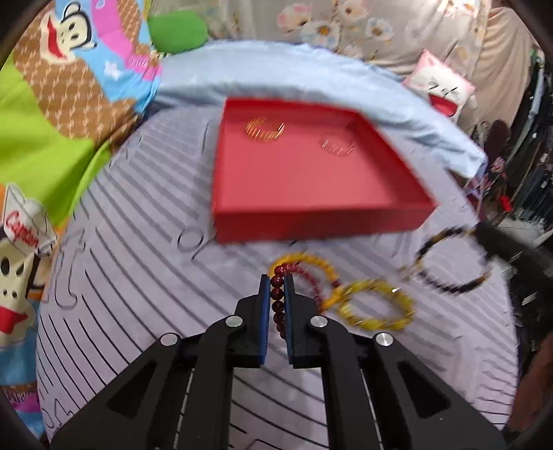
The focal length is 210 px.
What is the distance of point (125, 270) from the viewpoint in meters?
0.16

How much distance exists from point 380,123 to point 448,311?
477 mm

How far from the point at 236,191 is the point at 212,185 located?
32mm

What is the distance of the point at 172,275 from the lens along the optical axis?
16.9 centimetres

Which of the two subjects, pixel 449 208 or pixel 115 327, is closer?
pixel 115 327

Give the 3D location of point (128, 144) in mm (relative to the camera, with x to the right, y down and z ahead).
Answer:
(-249, -135, 276)

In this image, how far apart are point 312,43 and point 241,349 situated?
4.422ft

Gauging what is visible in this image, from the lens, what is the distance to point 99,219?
18.6 centimetres

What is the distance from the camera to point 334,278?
186 mm

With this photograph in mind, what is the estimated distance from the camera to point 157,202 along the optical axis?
21.3 cm

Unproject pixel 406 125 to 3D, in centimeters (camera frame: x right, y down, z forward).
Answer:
(37.1, -28.2, 47.4)

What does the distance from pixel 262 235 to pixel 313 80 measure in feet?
1.65

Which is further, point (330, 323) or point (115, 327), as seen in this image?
point (115, 327)

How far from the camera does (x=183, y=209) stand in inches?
8.34

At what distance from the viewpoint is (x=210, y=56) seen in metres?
0.57

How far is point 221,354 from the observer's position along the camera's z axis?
0.06 metres

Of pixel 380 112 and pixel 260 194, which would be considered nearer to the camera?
pixel 260 194

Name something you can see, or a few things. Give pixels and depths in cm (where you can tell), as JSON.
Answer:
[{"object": "dark red bead bracelet", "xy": [277, 304]}, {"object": "red tray", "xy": [311, 218], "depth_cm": 18.1}]
